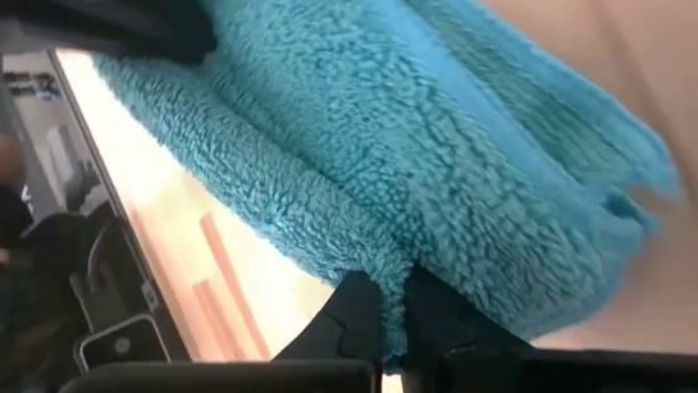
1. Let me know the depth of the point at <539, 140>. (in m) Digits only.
0.082
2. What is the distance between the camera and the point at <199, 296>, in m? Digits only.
0.202
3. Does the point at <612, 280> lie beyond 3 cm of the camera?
Yes.
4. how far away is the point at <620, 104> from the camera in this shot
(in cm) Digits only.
7.0
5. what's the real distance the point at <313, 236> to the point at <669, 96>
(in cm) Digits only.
7.5
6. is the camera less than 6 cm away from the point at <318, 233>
No.
